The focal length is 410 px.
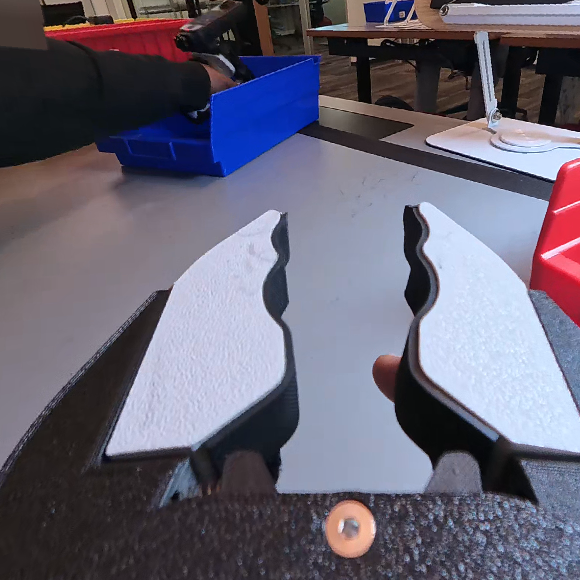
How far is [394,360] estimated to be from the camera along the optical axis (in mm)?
223

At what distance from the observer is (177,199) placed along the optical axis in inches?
19.31

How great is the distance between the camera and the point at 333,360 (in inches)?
10.16

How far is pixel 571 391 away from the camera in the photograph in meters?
0.066

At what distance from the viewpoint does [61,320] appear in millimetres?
337

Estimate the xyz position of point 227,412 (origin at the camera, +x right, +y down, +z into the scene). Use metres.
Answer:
(-0.009, 0.019, 0.072)

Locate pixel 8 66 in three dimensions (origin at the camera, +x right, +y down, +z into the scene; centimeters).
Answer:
(-25.4, -20.9, 40.0)

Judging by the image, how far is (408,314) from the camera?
27.7 cm

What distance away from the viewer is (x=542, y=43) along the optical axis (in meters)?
1.292

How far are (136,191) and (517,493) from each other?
0.534 metres

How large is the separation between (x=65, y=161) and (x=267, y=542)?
0.734m

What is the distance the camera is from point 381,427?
0.217m

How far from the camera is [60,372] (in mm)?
292

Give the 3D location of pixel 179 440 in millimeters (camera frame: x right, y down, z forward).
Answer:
(-16, 22, 70)
